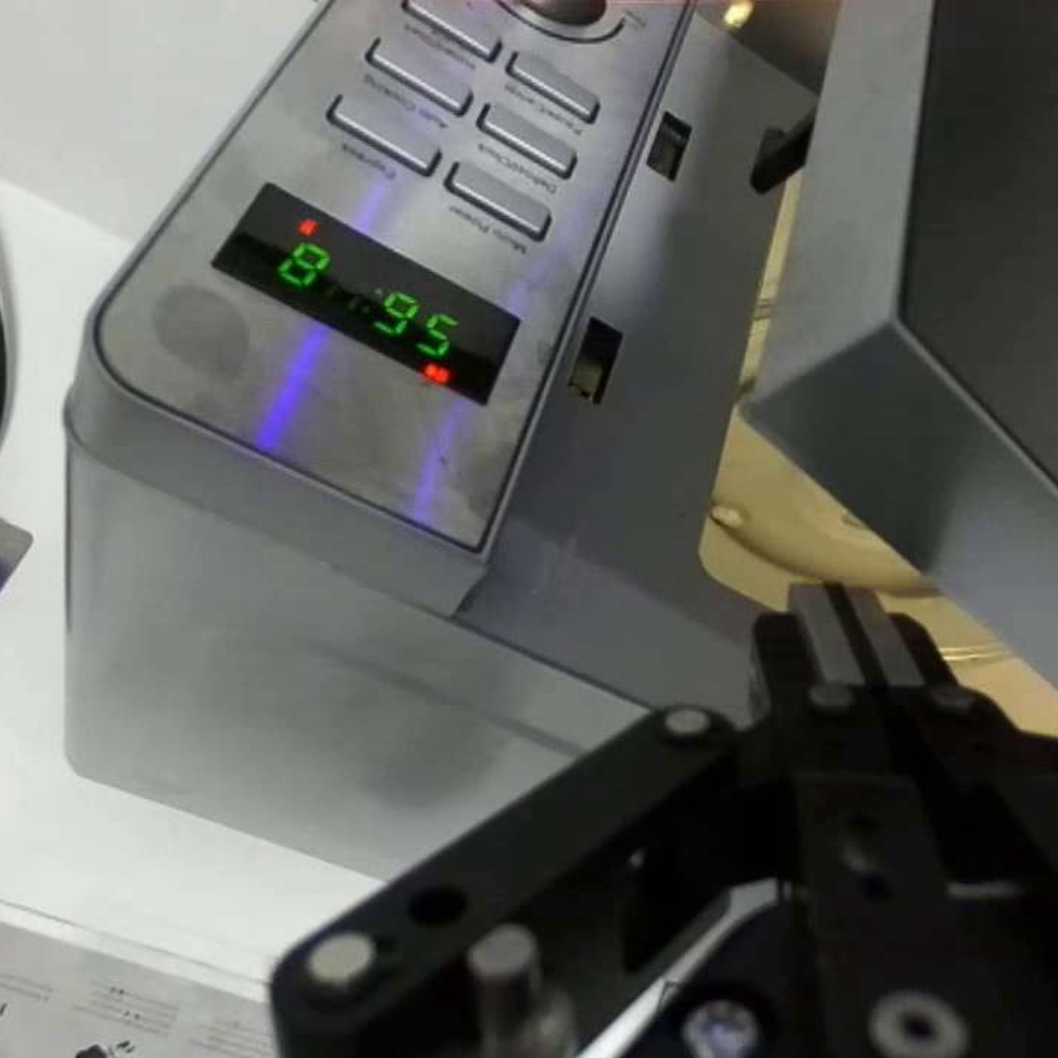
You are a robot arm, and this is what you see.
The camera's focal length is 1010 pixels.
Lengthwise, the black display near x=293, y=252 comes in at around 0.055 m.
